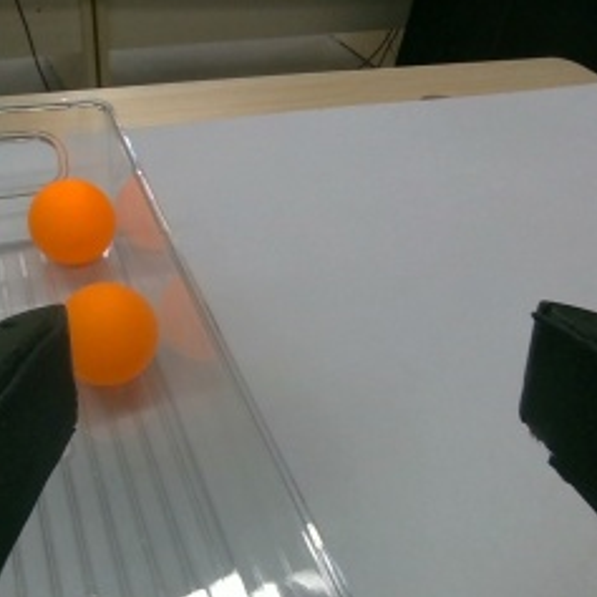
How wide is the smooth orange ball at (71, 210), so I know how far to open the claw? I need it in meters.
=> approximately 0.038 metres
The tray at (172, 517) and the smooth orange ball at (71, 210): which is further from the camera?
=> the smooth orange ball
